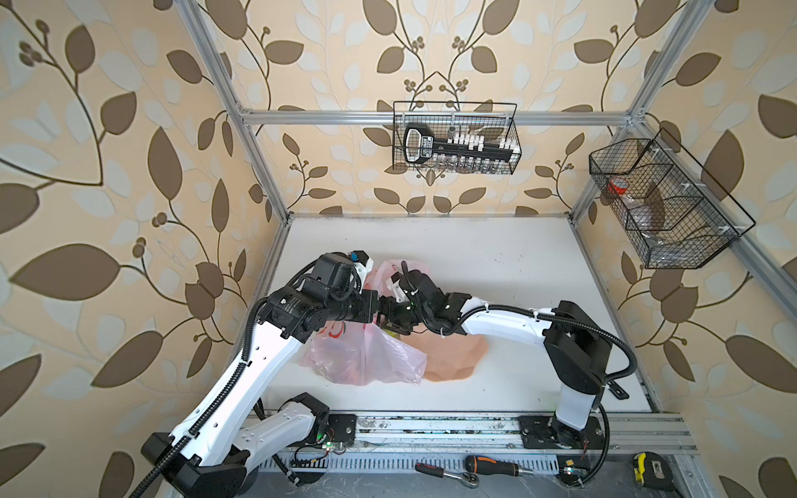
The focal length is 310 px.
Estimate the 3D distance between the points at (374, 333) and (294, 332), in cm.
26.0
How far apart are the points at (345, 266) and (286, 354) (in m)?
0.165
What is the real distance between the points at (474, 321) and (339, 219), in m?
0.798
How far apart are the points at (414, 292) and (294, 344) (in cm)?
25.8
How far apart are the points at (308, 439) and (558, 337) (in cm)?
54.4
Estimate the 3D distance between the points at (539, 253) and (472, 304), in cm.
59.6
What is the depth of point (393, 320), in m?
0.722
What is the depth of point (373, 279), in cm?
72.2
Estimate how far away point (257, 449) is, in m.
0.487
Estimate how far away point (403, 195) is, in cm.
118.2
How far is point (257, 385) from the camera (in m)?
0.422
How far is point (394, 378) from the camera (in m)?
0.740
